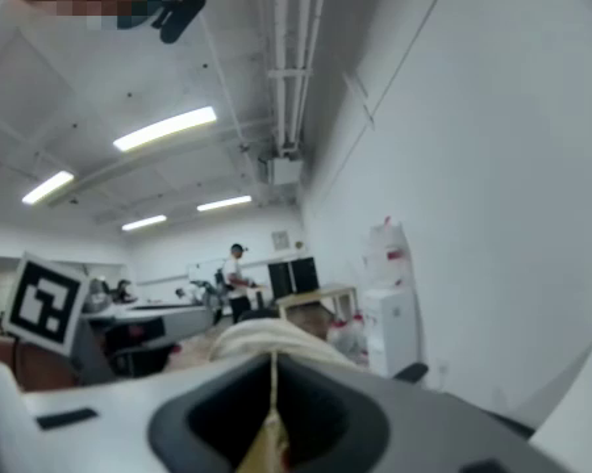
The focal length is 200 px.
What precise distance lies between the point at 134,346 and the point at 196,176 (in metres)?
4.567

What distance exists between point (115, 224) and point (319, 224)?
523.9cm

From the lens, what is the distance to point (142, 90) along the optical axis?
183.1 cm

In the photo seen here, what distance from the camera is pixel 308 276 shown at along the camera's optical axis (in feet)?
8.850

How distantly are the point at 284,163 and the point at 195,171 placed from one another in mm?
1977

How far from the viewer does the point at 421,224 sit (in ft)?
3.815

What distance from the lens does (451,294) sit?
3.115ft

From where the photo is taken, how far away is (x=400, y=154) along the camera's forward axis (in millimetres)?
1232

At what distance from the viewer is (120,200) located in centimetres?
377.9

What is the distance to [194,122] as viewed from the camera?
71.93 inches

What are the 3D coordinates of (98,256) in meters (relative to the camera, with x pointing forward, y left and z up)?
(3.630, 5.003, -0.399)

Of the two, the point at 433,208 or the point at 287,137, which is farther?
the point at 287,137

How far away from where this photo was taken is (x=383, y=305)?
123.6cm

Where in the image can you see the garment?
(261, 337)

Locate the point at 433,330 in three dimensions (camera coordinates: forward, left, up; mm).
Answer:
(1093, -914, -587)

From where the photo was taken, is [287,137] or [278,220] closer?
[287,137]

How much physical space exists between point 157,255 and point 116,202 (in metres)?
1.866

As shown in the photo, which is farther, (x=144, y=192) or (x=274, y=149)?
(x=144, y=192)
